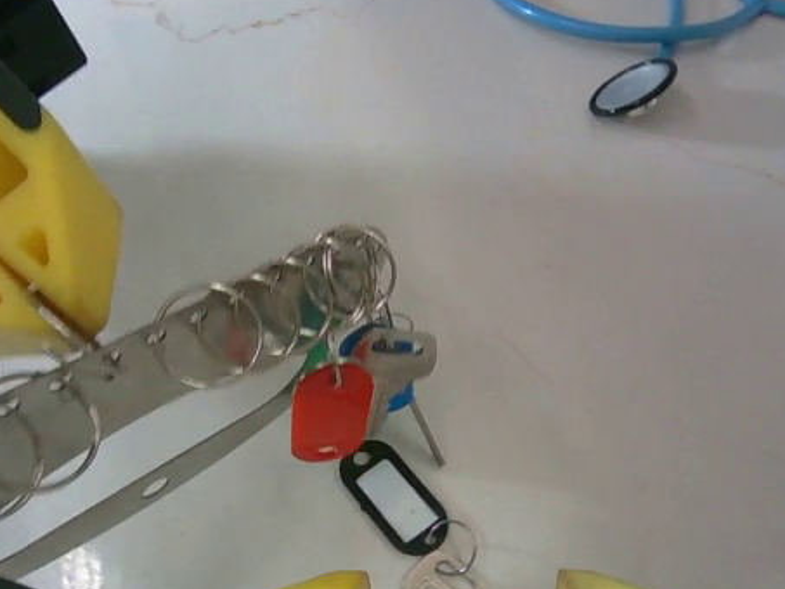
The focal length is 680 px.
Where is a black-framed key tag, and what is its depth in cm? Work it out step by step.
Position in the image: (390, 492)
Endpoints: (372, 518), (418, 480)
Apparent size = sqrt((418 - 372)**2 + (518 - 480)**2) = 60 px
Actual size ~ 2.1 cm
Depth = focal length * actual size / apparent size = 680 * 2.1 / 60 = 23.8 cm
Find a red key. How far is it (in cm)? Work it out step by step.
Position in the image: (331, 409)
Endpoints: (293, 412), (369, 412)
Apparent size = 369 - 293 = 76 px
Actual size ~ 2.0 cm
Depth = focal length * actual size / apparent size = 680 * 2.0 / 76 = 17.9 cm
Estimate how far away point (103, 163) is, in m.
0.33
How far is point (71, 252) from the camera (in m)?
0.12
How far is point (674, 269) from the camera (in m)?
0.30
